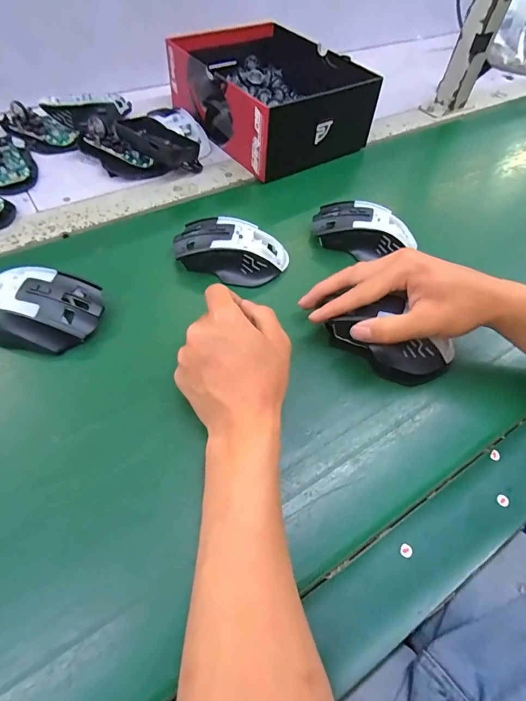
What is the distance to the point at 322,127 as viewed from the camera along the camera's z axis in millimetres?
502

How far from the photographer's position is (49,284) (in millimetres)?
340

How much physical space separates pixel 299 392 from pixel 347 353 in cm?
6.0

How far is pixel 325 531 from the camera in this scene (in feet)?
0.891

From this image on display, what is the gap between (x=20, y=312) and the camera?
321 mm

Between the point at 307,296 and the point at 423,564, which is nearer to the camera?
the point at 423,564

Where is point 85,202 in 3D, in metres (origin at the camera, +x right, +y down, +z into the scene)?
(-0.204, -0.170, 0.459)

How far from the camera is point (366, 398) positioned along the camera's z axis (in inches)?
13.28

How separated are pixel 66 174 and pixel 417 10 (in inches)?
33.66

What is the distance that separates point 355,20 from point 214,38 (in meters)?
0.535

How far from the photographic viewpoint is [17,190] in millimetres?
461

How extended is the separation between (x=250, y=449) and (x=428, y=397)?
0.179m

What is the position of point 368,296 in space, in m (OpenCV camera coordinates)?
(0.086, -0.044, 0.326)

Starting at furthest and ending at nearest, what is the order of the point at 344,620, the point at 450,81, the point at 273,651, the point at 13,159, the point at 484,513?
1. the point at 450,81
2. the point at 13,159
3. the point at 484,513
4. the point at 344,620
5. the point at 273,651

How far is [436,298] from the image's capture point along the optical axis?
0.301m

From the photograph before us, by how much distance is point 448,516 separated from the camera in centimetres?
28.5

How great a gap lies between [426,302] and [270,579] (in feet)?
0.719

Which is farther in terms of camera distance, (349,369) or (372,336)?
(349,369)

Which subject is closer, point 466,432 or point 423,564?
point 423,564

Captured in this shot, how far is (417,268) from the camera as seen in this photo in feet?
0.993

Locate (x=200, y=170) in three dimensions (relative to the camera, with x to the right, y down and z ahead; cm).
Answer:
(-7.9, -22.9, 50.7)

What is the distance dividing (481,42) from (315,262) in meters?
0.464

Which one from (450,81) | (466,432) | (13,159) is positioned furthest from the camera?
(450,81)
